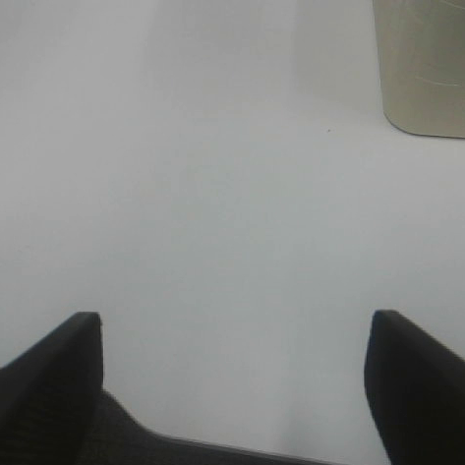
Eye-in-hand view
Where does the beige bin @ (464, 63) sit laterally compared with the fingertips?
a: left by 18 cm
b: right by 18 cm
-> b
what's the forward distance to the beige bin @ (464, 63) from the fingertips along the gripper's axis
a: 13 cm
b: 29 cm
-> b
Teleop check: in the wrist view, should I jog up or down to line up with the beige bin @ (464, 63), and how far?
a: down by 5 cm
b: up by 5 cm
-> b
